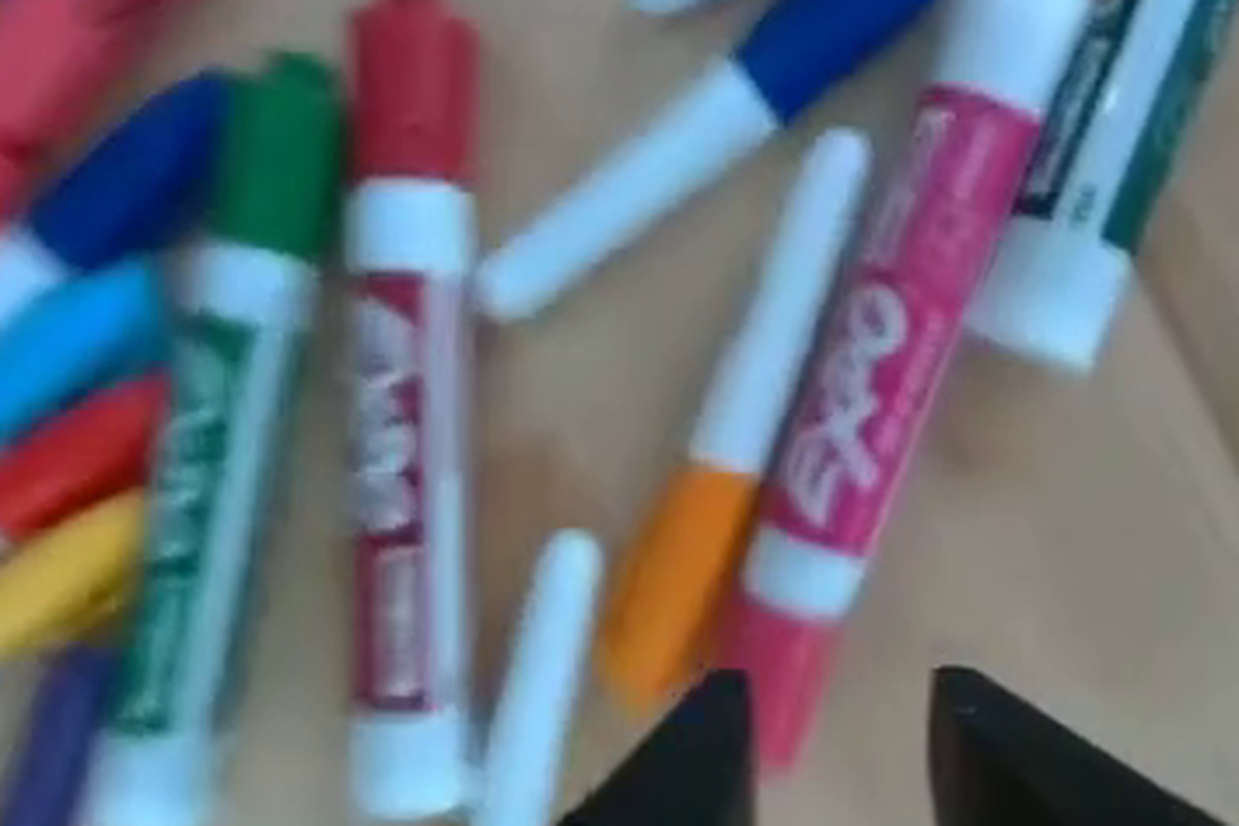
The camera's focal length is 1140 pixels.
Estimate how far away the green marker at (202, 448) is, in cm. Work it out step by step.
Actual size ~ 1.6 cm
Edges: (160, 440), (273, 463)
Apparent size = sqrt((273 - 160)**2 + (463 - 440)**2) = 115 px
Distance from the camera = focal length * actual size / apparent size = 1140 * 1.6 / 115 = 15.9 cm
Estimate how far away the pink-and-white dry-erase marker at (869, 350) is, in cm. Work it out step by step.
Actual size ~ 1.7 cm
Edges: (825, 333), (943, 379)
Apparent size = sqrt((943 - 825)**2 + (379 - 333)**2) = 127 px
Distance from the camera = focal length * actual size / apparent size = 1140 * 1.7 / 127 = 15.3 cm
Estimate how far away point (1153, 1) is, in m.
0.148
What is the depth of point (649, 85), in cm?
16.9
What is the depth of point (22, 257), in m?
0.171
